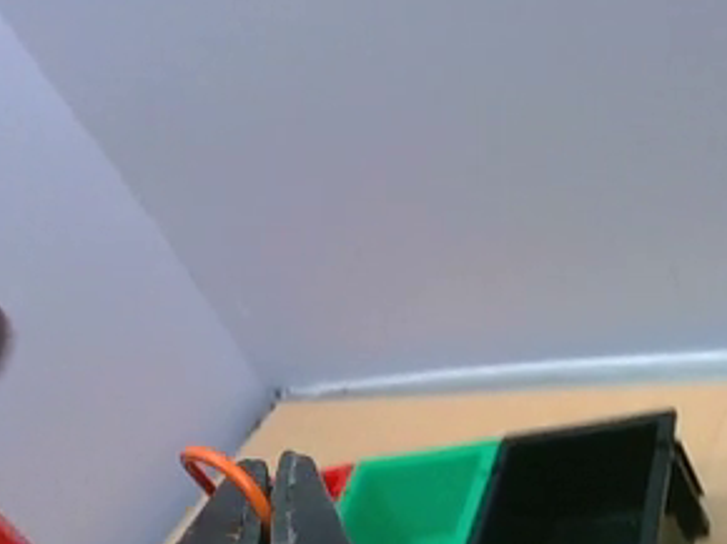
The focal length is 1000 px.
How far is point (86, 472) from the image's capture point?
936 millimetres

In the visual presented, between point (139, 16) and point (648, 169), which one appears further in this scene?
point (139, 16)

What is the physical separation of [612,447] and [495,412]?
8.41 inches

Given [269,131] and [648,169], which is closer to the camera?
[648,169]

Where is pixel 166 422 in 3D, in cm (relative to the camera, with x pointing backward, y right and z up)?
(-100.6, -20.3, -15.5)

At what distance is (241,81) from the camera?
841 mm

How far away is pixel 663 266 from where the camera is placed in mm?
739

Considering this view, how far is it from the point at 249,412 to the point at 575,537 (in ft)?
1.65

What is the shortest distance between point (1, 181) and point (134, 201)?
0.14 metres

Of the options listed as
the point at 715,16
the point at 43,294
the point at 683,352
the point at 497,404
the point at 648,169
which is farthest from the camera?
the point at 43,294

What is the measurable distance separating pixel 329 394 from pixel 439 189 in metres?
0.30

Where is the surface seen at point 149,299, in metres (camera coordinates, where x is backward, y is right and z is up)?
(-1.007, -0.220, -0.029)

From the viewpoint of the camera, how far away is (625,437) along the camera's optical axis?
62.1cm

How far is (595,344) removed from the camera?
82.4 cm

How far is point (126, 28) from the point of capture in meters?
0.88

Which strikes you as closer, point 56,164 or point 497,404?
point 497,404

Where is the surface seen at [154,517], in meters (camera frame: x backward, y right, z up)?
(-0.983, -0.213, -0.250)

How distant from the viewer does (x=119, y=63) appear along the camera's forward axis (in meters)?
0.91

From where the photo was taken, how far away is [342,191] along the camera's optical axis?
2.830ft

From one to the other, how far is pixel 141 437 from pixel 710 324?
21.70 inches

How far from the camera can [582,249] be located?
76.8 centimetres

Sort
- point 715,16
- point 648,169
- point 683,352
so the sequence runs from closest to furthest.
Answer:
1. point 715,16
2. point 648,169
3. point 683,352

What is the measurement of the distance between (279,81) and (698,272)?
14.08 inches
